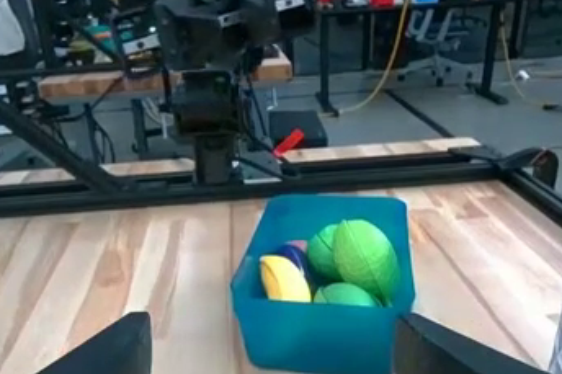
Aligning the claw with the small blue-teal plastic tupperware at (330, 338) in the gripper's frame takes 5.1 centimeters to the right and 13.0 centimeters down.
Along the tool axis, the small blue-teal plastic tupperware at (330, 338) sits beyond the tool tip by 21.4 centimeters.
